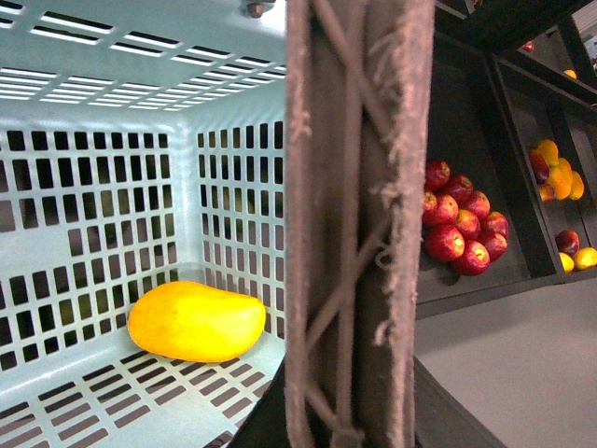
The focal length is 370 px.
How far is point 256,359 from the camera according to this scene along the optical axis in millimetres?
296

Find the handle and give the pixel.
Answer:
[359,215]

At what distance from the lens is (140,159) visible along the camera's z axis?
0.323 m

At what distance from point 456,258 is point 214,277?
0.588 metres

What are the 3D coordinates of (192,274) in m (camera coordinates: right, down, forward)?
(-0.100, 0.043, 0.353)

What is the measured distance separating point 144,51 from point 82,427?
23.2 cm

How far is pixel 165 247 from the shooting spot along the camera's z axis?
0.339 meters

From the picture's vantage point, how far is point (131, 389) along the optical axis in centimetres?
27.1

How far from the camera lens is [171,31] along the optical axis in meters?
0.154

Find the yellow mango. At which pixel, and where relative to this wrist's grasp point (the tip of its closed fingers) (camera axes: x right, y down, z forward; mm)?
(197,322), offset (-89, 54, 188)

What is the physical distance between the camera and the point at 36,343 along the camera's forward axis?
10.83 inches

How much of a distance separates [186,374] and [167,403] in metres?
0.029

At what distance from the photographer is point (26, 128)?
25.8 centimetres

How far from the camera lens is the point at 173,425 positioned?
0.793 ft

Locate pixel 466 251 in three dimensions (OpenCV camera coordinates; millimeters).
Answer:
(355, 47, 782)

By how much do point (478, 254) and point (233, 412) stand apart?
26.91 inches
